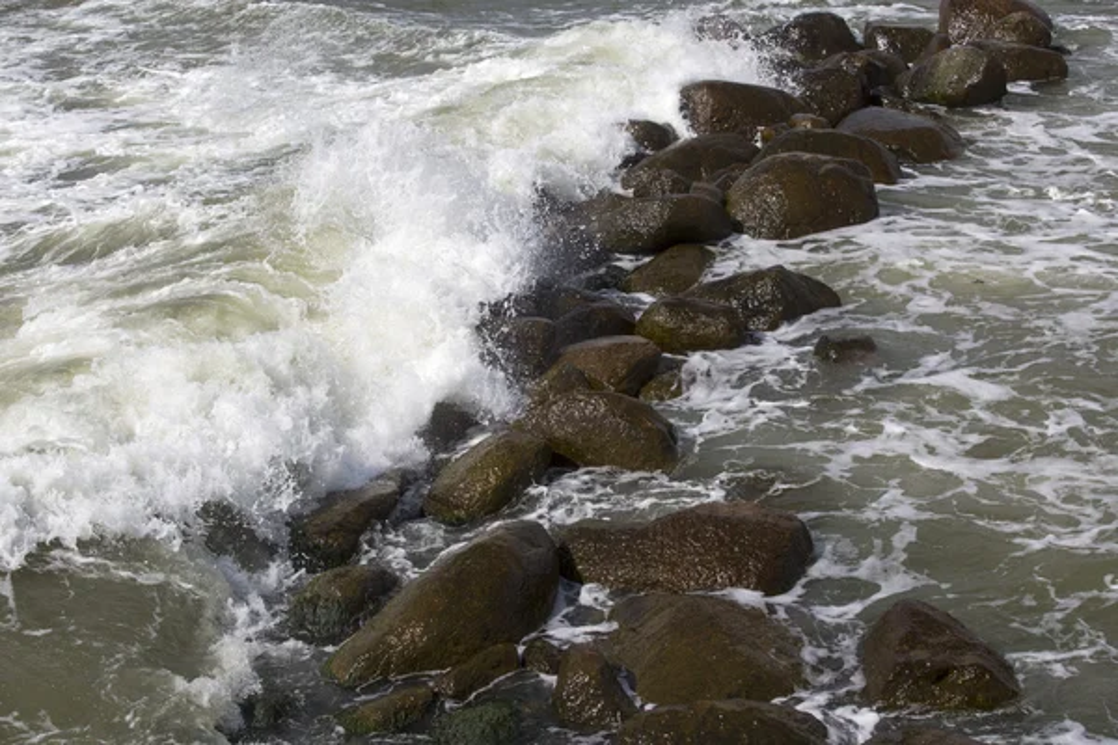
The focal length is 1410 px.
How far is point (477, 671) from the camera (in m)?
5.785
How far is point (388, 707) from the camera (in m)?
5.537
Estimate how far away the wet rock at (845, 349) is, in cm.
851.6
